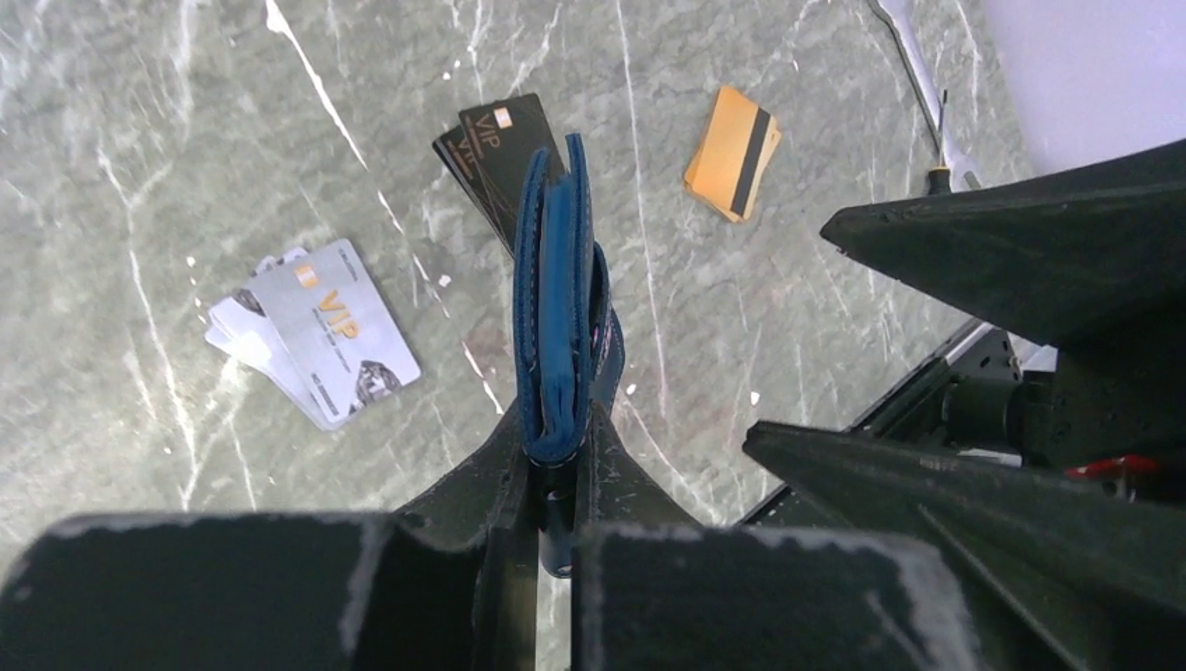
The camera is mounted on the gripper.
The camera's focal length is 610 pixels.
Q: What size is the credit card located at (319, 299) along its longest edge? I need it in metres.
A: 0.084 metres
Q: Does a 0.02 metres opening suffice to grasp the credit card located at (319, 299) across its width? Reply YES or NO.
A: NO
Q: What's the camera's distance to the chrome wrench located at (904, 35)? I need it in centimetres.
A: 52.6 centimetres
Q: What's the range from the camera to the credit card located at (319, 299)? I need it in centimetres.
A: 31.9 centimetres
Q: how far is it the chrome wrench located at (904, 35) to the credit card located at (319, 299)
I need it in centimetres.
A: 52.9 centimetres
